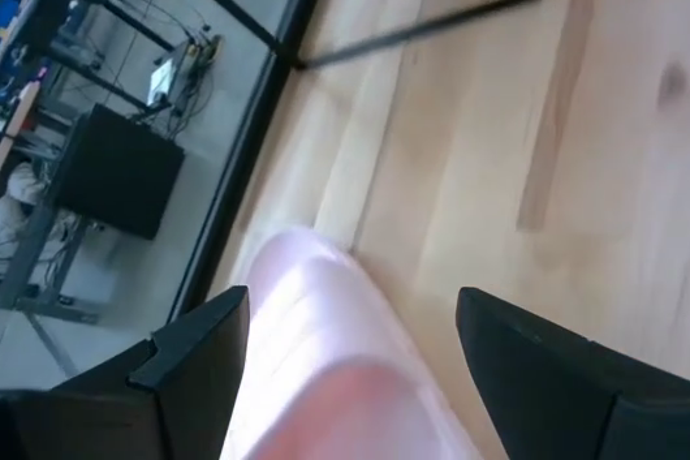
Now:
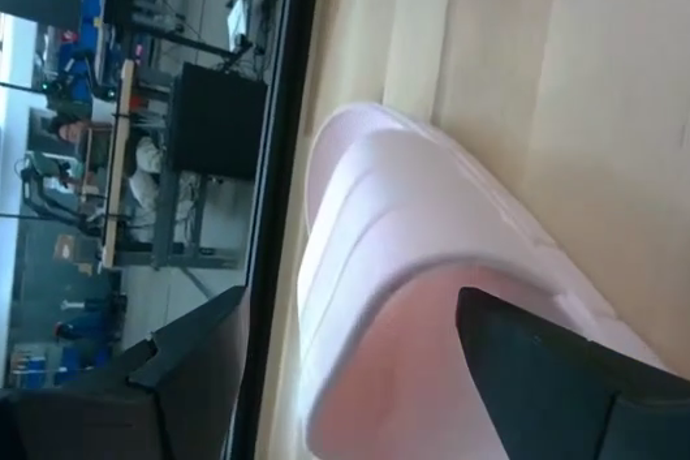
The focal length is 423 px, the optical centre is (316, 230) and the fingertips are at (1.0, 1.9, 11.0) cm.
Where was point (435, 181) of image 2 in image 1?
[356, 305]
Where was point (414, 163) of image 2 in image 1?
[343, 289]
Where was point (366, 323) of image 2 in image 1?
[301, 398]
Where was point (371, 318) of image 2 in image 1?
[306, 395]
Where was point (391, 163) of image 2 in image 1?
[326, 287]
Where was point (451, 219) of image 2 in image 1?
[365, 331]
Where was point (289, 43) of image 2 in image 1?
[244, 151]
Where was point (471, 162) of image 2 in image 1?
[376, 291]
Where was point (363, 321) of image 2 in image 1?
[300, 396]
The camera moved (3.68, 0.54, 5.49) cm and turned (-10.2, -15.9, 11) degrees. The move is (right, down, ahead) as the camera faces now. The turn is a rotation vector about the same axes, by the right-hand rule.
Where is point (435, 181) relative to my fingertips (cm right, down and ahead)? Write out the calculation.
Match in image 1: (356, 305)
Lens distortion: small
With the camera's turn undone = (356, 305) rotated by (10.2, 15.9, -11) degrees = (486, 210)
Disparity in x = 486 - 435 = 51 px
Pixels from centre = 486 - 316 = 170 px
Depth = (focal length * move right - pixels from centre * move ahead) / disparity = (423 * 3.68 - 170 * 5.49) / 51 = (1556.64 - 933.3) / 51 = 623.34 / 51 = 12.2 cm
Right of the camera = (x - centre x) * depth / focal length = (435 - 316) * 12.2 / 423 = 3.4 cm
Down from the camera = (y - centre y) * depth / focal length = (181 - 230) * 12.2 / 423 = -1.4 cm
Offset = (right, down, depth) - fingertips = (3.4, -1.4, 12.2) - (1.0, 1.9, 11.0) = (2.4, -3.3, 1.2) cm
Between the fingers? no
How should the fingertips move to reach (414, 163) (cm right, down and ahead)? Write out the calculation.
Match in image 1: (343, 289)
Lens distortion: small
With the camera's turn undone = (343, 289) rotated by (10.2, 15.9, -11) degrees = (469, 196)
Disparity in x = 469 - 414 = 55 px
Pixels from centre = 469 - 316 = 153 px
Depth = (focal length * move right - pixels from centre * move ahead) / disparity = (423 * 3.68 - 153 * 5.49) / 55 = (1556.64 - 839.97) / 55 = 716.67 / 55 = 13.0 cm
Right of the camera = (x - centre x) * depth / focal length = (414 - 316) * 13.0 / 423 = 3.0 cm
Down from the camera = (y - centre y) * depth / focal length = (163 - 230) * 13.0 / 423 = -2.1 cm
Offset = (right, down, depth) - fingertips = (3.0, -2.1, 13.0) - (1.0, 1.9, 11.0) = (2.0, -4.0, 2.0) cm
Between the fingers? no
